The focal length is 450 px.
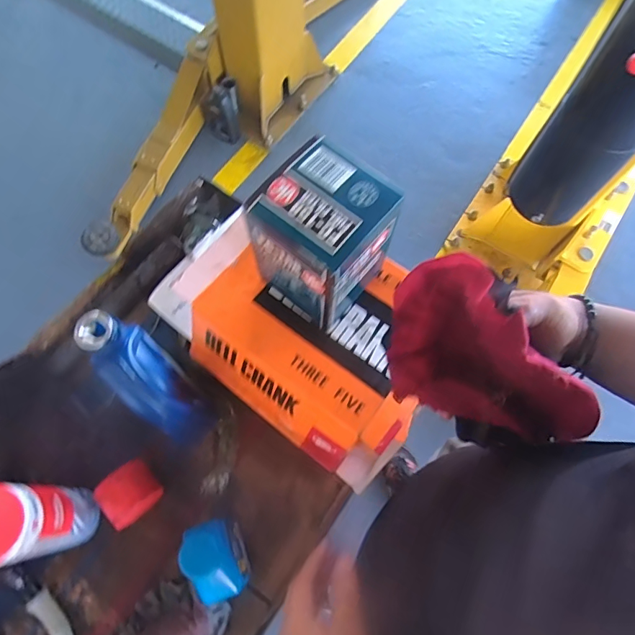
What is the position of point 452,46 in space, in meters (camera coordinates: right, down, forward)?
(0.564, -1.132, 1.895)

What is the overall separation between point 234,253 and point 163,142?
1.324 meters

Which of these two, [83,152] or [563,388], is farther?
[83,152]

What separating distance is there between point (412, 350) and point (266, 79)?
1.615 metres

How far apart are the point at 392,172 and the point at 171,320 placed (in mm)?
1339

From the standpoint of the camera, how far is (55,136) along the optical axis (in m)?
1.881

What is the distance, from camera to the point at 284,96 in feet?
5.765

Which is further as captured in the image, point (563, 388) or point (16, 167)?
point (16, 167)

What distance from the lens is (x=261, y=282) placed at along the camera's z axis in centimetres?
52.0

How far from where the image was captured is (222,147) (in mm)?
1747

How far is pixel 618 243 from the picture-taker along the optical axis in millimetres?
1678

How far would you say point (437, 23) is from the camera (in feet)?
6.435

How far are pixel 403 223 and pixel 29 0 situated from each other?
1742 millimetres

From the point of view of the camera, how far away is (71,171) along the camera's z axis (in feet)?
6.301

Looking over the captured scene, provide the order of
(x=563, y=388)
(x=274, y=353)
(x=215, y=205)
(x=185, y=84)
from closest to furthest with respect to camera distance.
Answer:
(x=563, y=388), (x=274, y=353), (x=215, y=205), (x=185, y=84)

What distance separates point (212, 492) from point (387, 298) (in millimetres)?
329

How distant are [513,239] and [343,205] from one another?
4.452ft

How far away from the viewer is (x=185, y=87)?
1565mm

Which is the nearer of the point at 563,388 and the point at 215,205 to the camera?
the point at 563,388

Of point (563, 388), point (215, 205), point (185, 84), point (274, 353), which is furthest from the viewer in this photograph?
point (185, 84)

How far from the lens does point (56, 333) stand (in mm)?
611

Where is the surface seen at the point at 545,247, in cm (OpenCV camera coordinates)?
(77.0, -23.7, 153.3)

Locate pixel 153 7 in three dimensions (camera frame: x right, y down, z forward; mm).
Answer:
(-713, -1349, 1974)
